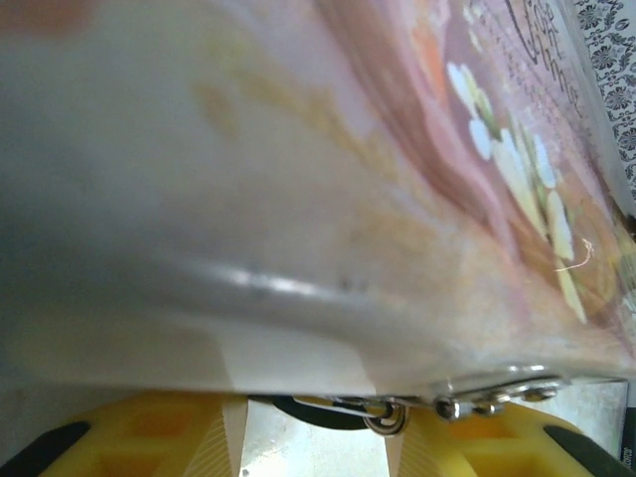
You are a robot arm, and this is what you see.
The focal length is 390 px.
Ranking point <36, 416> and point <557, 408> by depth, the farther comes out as point <557, 408>.
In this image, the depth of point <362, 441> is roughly fourteen centimetres.
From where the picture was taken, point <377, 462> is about fourteen centimetres away.
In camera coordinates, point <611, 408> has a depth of thirty-seven centimetres.
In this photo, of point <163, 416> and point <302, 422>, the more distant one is point <302, 422>.
